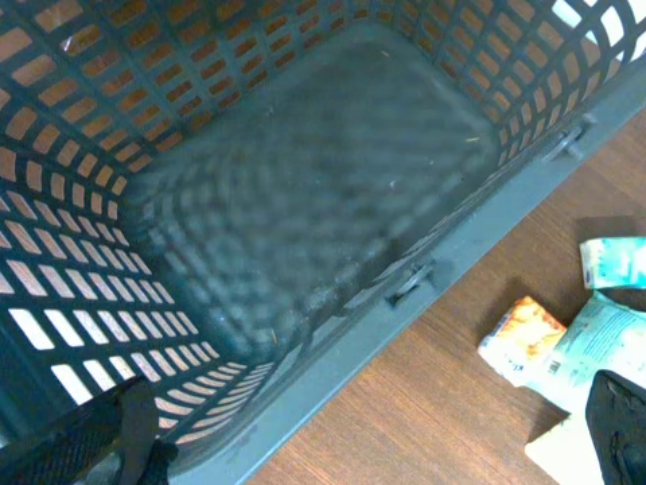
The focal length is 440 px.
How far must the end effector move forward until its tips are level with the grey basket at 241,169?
0.334 meters.
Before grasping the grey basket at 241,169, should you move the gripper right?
No.
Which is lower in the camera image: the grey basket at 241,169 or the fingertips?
The fingertips.
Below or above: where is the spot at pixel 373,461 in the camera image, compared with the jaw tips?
Below.
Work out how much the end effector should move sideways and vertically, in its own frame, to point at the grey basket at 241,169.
Left 0.129 meters and down 0.048 meters.
